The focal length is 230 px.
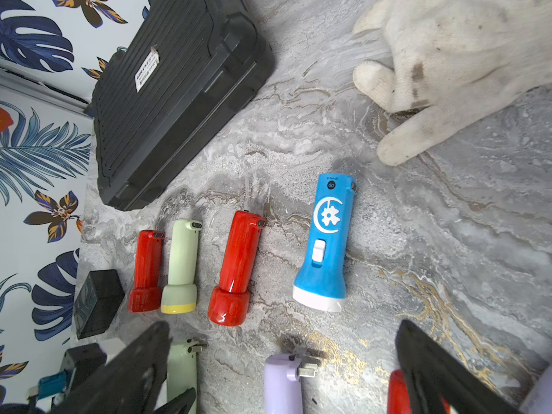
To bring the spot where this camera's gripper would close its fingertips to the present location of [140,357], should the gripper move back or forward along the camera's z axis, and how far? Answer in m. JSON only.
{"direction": "back", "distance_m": 0.017}

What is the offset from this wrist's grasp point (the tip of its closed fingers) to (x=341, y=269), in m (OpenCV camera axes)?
(0.055, 0.003, 0.111)

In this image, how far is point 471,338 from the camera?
172mm

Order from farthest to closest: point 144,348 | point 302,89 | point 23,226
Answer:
point 23,226 > point 302,89 > point 144,348

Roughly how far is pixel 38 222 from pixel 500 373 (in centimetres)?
92.5

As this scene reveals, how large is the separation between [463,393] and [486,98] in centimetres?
20.3

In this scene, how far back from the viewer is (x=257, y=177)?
0.314 metres

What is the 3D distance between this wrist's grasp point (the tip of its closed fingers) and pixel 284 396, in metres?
0.178

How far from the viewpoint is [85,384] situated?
2.64 inches

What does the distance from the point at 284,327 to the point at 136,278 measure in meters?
0.266

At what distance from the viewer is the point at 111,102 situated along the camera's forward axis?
0.437 meters

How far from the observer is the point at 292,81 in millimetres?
299

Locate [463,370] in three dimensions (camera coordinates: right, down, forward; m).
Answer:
(0.055, 0.044, 0.066)

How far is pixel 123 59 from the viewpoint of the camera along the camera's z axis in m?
0.432

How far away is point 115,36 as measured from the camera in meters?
0.554

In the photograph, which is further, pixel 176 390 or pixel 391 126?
pixel 176 390

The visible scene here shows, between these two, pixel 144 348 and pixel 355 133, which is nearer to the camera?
pixel 144 348

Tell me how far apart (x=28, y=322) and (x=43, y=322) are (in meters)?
0.027

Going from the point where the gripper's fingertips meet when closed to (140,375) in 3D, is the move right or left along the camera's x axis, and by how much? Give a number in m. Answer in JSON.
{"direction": "left", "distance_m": 0.050}

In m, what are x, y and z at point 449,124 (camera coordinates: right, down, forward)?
(0.145, -0.064, 0.186)

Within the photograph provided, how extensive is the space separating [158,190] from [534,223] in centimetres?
47.6

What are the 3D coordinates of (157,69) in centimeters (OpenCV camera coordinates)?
(-17.6, -19.2, 35.0)

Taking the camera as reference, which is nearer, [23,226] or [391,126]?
[391,126]

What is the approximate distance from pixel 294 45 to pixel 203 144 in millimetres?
189

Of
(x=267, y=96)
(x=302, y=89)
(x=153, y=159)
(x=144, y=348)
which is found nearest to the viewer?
(x=144, y=348)

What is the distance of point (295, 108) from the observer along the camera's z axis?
0.291 metres

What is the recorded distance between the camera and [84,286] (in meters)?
0.476
